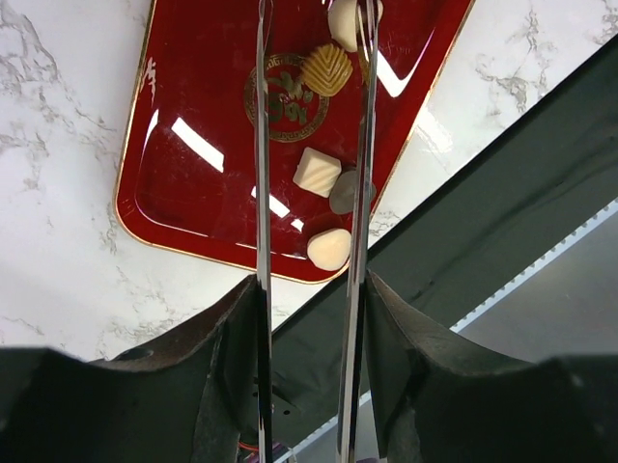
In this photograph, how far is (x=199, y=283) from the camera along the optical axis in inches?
11.70

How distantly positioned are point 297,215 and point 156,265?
11.3 cm

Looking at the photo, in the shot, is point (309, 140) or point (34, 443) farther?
point (309, 140)

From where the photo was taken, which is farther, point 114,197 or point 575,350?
point 575,350

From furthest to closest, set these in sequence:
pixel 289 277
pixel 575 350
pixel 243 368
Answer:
pixel 575 350
pixel 289 277
pixel 243 368

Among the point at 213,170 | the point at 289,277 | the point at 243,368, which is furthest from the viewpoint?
the point at 289,277

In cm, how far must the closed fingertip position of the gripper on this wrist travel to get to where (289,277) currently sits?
13.6

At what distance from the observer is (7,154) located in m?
0.235

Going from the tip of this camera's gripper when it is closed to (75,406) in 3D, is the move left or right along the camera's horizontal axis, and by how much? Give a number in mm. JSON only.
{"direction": "left", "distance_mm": 23}

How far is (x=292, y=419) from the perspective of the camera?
0.371 meters

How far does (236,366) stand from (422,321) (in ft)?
0.160

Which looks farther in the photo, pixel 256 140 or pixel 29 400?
pixel 256 140

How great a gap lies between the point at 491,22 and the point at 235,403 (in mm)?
271

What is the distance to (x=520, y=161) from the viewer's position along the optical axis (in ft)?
0.953

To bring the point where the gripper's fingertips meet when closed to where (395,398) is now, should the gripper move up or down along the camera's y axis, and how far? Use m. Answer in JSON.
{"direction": "down", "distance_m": 0.020}

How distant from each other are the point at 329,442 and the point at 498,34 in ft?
1.320

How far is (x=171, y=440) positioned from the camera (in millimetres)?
61

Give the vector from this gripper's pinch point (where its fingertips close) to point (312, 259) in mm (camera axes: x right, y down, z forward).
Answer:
(0, 1, 130)

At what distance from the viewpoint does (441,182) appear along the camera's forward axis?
11.47 inches

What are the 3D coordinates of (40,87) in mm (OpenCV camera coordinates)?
(-163, -86, 222)

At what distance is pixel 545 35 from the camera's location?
9.99 inches

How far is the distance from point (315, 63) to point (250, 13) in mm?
47

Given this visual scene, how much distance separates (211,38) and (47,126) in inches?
4.57

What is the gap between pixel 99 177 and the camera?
9.84 inches

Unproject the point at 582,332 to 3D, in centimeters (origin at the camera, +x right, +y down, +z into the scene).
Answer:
(27.8, 10.3, 38.8)

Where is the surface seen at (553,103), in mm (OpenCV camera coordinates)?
(175, -95, 275)

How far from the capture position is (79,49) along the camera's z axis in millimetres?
217
